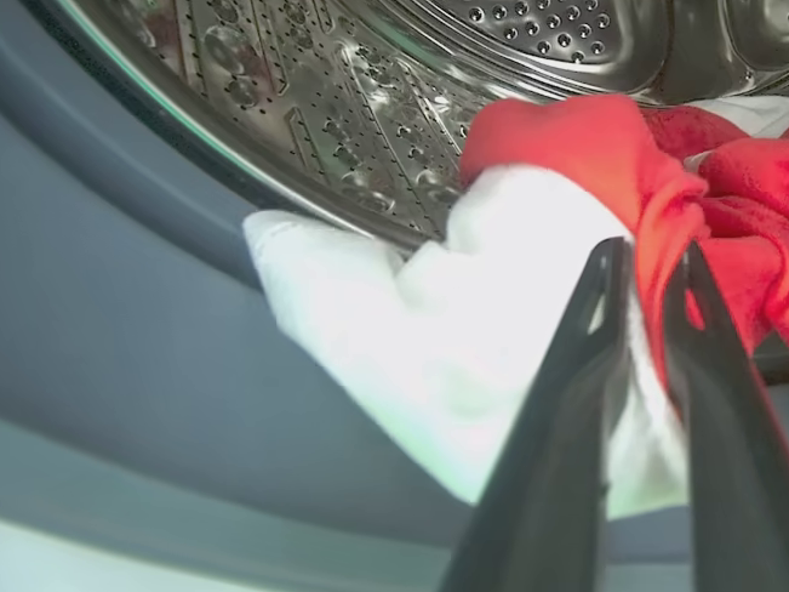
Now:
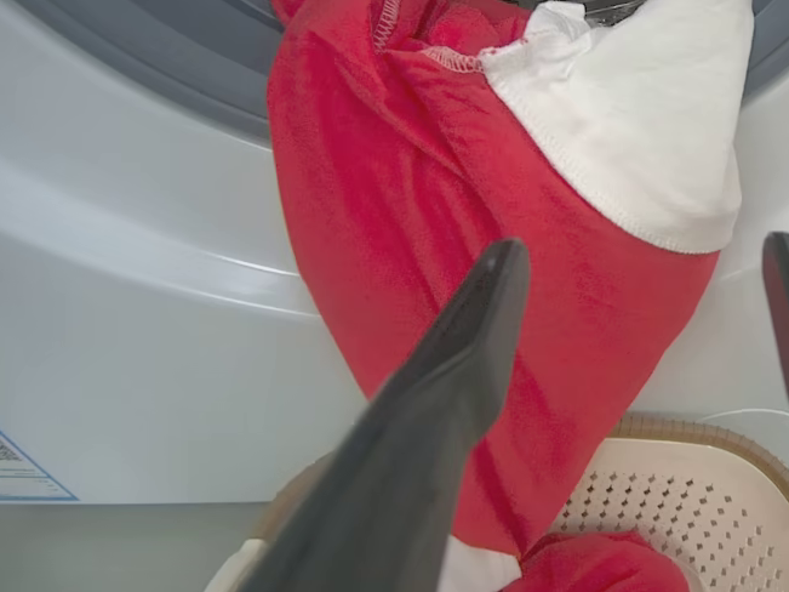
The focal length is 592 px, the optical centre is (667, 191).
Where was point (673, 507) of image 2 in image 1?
out of view
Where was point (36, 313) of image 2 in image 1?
out of view
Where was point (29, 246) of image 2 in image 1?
out of view
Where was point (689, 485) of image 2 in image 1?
out of view
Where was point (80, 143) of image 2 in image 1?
out of view
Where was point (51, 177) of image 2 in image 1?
out of view
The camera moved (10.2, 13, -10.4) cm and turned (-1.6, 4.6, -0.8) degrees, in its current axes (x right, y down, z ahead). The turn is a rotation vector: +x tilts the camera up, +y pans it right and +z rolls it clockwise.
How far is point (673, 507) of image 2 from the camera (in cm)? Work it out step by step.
Match in image 1: out of view, so can't triangulate
Depth by eye ≈ 41.9 cm
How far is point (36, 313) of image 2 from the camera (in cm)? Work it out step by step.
Match in image 1: out of view, so can't triangulate
Depth by eye ≈ 28.8 cm
